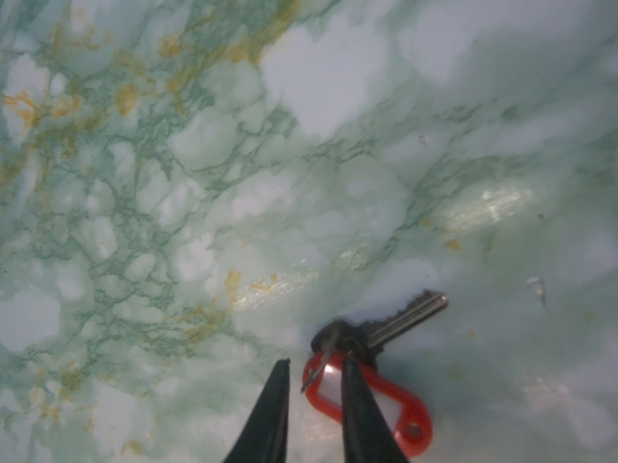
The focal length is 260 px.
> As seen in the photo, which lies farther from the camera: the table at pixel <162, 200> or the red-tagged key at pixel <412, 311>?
table
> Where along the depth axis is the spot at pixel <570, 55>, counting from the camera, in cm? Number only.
7.0
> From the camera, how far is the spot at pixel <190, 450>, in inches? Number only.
5.4
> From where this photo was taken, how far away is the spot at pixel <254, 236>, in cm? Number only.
11.2
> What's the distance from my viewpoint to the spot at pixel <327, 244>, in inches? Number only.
4.0
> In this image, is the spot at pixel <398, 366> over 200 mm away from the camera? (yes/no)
No
